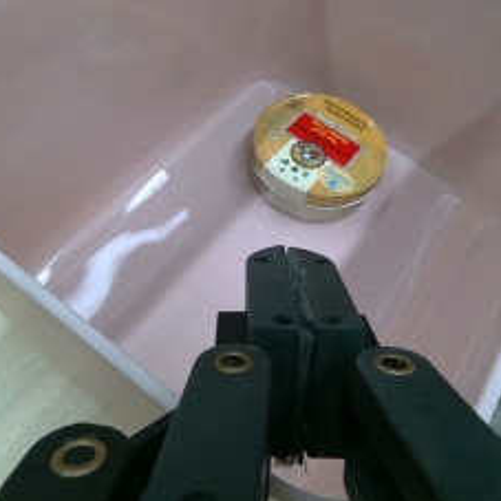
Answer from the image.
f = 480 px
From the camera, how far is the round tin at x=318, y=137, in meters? about 0.240 m
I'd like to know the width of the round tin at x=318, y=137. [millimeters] about 66 mm
